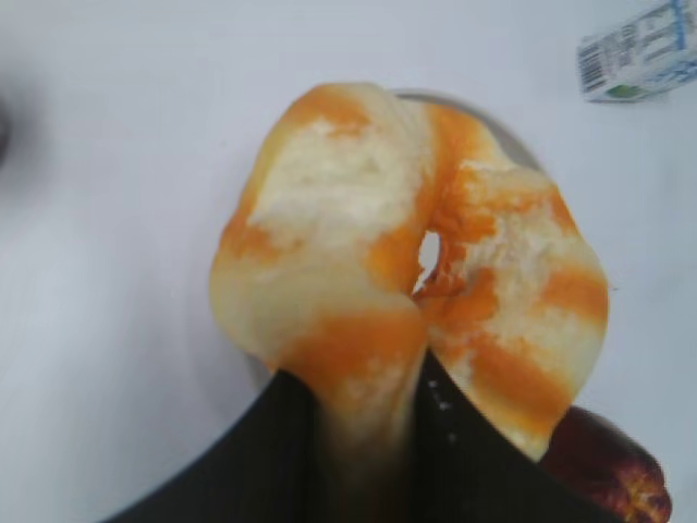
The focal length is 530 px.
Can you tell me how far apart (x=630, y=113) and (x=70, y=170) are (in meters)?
0.347

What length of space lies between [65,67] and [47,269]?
89 mm

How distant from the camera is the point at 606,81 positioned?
13.73 inches

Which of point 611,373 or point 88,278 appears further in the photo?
point 611,373

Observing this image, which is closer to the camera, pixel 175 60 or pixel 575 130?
pixel 175 60

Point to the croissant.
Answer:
(403, 263)

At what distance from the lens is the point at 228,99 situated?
0.261 meters

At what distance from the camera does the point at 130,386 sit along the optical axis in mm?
225

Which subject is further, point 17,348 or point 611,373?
point 611,373

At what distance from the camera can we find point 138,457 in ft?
0.728

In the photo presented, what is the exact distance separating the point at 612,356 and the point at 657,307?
0.053 meters

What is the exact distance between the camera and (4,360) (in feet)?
0.683

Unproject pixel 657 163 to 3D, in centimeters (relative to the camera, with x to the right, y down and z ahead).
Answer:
(21.2, -5.7, 37.4)

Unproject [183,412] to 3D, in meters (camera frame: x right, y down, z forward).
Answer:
(-0.073, 0.072, 0.234)

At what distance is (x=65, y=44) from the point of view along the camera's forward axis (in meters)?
0.237

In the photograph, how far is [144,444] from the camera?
22.4 cm

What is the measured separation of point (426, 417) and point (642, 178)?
0.341 metres

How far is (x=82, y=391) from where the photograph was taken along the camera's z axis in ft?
0.712
